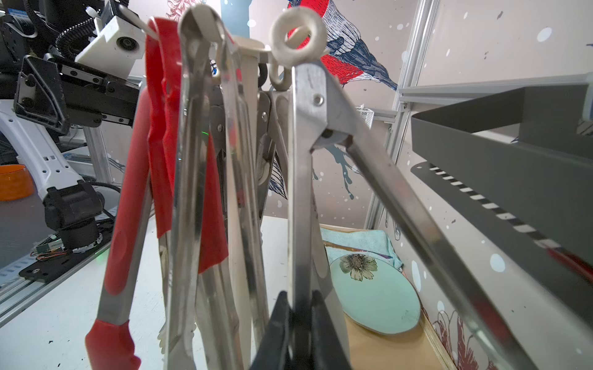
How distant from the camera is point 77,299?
0.40 m

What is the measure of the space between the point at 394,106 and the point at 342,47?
22.1 cm

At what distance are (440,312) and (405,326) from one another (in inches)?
2.82

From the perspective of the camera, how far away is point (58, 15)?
0.859 feet

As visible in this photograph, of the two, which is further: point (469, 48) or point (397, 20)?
point (397, 20)

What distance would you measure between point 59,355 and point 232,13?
0.78 metres

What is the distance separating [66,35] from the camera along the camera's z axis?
257mm

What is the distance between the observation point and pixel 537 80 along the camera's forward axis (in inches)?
8.51

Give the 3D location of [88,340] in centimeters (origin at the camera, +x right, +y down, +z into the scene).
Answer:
(-12.5, 8.8, 12.4)

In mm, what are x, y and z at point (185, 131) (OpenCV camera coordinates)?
(-49, -21, 92)

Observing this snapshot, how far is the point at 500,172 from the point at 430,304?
1.360 ft

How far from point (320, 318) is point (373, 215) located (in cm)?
71.3

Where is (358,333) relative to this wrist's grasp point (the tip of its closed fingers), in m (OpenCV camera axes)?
(0.112, 0.209, 0.289)

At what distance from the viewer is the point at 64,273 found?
0.44m

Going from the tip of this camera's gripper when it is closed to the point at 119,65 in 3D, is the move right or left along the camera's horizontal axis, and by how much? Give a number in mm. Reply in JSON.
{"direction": "left", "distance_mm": 238}

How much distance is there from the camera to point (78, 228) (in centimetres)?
47.6

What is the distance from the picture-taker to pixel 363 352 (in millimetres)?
355

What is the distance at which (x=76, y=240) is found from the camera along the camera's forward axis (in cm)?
47.9

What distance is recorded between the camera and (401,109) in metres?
0.60

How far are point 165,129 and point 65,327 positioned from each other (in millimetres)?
493

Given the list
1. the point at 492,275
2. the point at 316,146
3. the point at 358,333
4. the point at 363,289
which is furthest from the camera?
the point at 363,289

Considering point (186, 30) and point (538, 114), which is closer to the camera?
point (186, 30)

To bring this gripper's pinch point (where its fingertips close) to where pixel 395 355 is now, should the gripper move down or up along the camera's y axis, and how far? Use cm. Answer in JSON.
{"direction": "down", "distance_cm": 22.6}

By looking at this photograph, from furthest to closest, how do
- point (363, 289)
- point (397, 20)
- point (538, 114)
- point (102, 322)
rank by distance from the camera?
point (397, 20) → point (363, 289) → point (538, 114) → point (102, 322)

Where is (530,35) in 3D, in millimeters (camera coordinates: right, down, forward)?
(325, -191, 288)

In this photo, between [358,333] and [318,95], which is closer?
[318,95]

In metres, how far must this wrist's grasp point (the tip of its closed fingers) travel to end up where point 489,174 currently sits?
0.13
